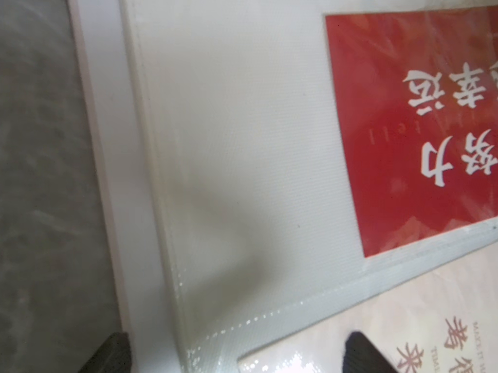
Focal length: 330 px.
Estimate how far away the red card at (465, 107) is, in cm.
14.9
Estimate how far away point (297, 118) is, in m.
0.13
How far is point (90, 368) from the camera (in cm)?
7.8
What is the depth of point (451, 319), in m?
0.15
